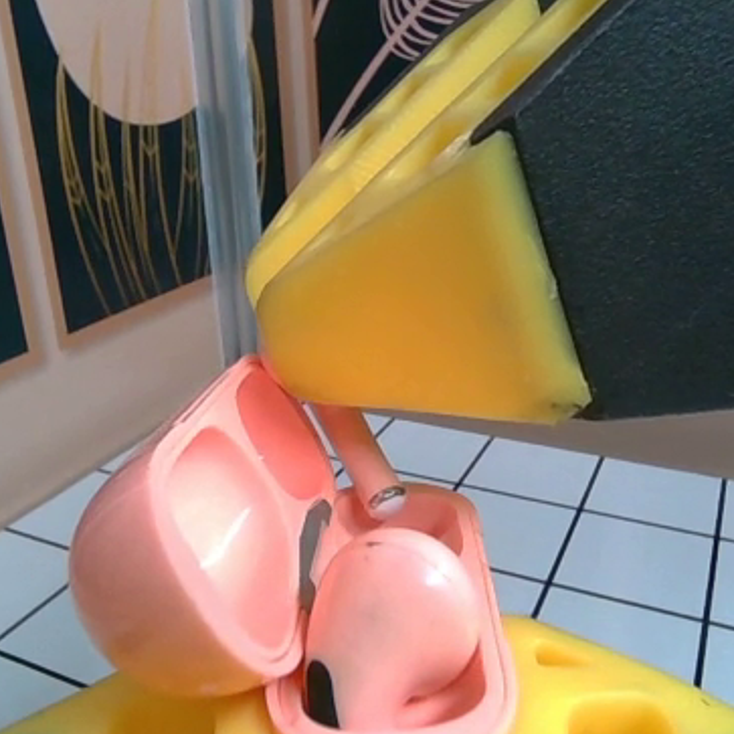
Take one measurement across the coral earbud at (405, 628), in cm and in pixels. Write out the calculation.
Physical size ≈ 1.5 cm
Edge pixels: (308, 628), (478, 628)
Apparent size = 478 − 308 = 170 px
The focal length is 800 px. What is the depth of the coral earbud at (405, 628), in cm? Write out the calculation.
Depth = focal length × physical size / apparent size = 800 × 1.5 / 170 = 7.1 cm
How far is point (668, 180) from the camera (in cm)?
8.5
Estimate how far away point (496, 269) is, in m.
0.086
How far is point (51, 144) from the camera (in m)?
0.647
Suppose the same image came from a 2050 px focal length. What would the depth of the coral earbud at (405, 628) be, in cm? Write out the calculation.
Depth = focal length × physical size / apparent size = 2050 × 1.5 / 170 = 18.1 cm
